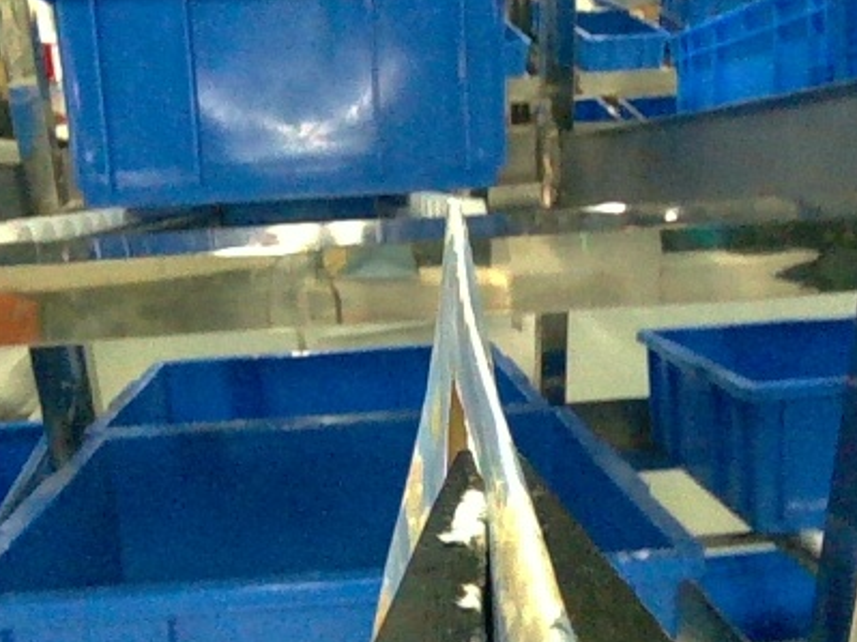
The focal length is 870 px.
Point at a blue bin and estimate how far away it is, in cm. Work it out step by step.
Position in the image: (273, 80)
Edges: (66, 92), (504, 67)
Size in the image = sqrt((504 - 66)^2 + (92 - 67)^2) = 439 px
Real size ≈ 32.2 cm
Distance = focal length * real size / size in the image = 870 * 32.2 / 439 = 63.8 cm
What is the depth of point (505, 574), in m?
0.080
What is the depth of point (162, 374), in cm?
114.6
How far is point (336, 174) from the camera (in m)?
0.656
